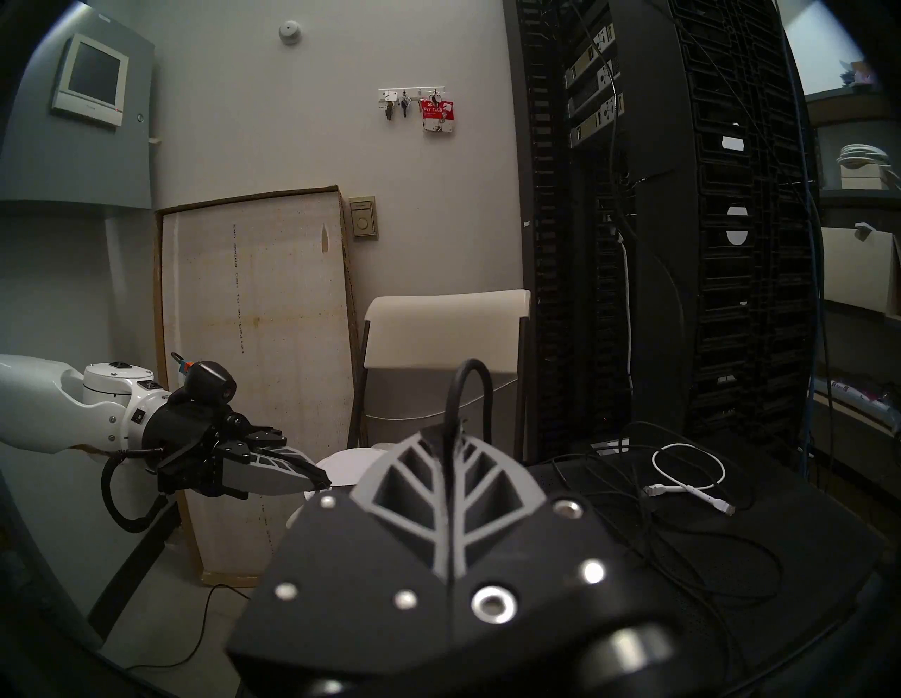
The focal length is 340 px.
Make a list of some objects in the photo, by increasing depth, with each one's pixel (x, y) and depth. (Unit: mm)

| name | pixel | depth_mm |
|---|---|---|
| white cable | [653, 490] | 368 |
| black server rack | [666, 151] | 442 |
| white smoke detector | [289, 31] | 936 |
| white folding chair | [440, 332] | 952 |
| red tag | [439, 117] | 1055 |
| beige wall switch | [363, 213] | 1106 |

